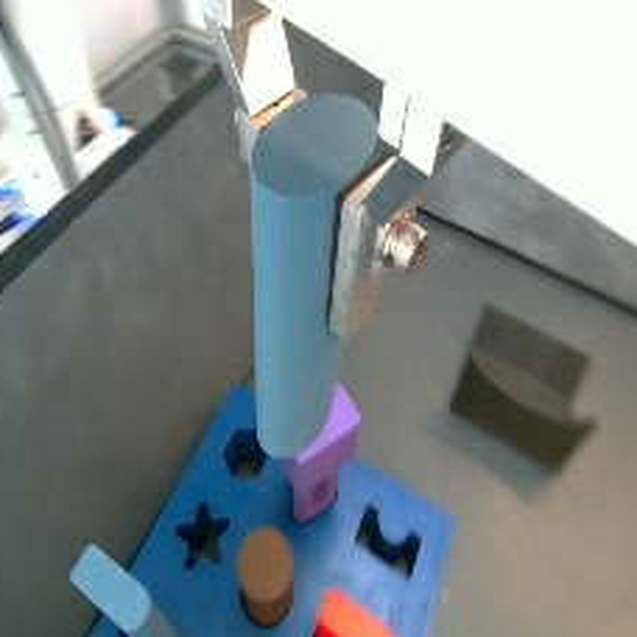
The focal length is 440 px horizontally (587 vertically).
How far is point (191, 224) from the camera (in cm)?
47.1
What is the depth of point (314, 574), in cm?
36.1
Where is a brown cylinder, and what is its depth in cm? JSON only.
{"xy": [264, 557], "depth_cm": 31.7}
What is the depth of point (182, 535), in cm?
38.7
